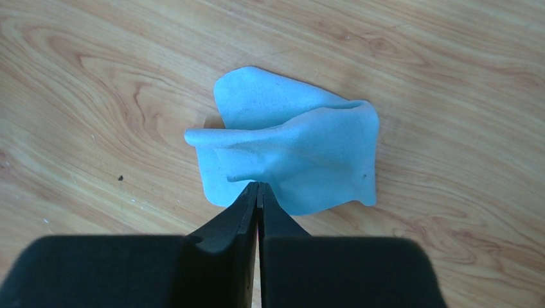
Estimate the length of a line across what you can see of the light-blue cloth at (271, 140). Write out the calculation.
Real span ~ 9.6 cm
Endpoints: (187, 130), (374, 153)
Apparent span = sqrt((374 - 187)**2 + (153 - 130)**2) = 188 px
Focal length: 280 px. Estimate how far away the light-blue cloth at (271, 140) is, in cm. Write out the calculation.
Depth = focal length * real span / apparent span = 280 * 9.6 / 188 = 14.3 cm
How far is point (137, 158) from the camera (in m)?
0.176
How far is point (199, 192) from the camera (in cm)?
17.5
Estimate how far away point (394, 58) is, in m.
0.126
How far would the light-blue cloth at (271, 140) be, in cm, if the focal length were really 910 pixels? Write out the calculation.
Depth = focal length * real span / apparent span = 910 * 9.6 / 188 = 46.5 cm
